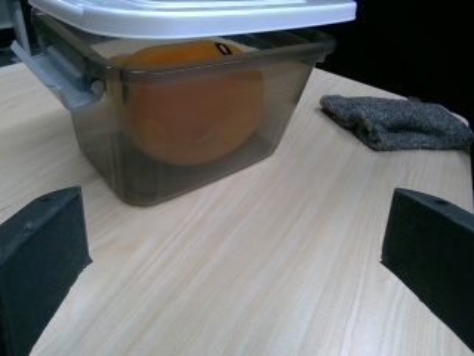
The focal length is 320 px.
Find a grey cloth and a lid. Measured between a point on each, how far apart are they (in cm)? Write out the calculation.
Grey cloth: pixel (394, 123), depth ≈ 41.5 cm
Lid: pixel (131, 18), depth ≈ 15.7 cm
Gap across the image ≈ 28.4 cm
Depth gap = 41.5 − 15.7 = 25.8 cm
Straight-line distance = √(gap across the image² + depth gap²) = √(28.4² + 25.8²) = 38.4 cm
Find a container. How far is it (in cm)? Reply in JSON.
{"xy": [178, 122], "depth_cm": 23.7}
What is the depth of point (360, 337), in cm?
20.9
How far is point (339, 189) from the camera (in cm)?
33.1
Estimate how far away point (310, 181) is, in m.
0.335
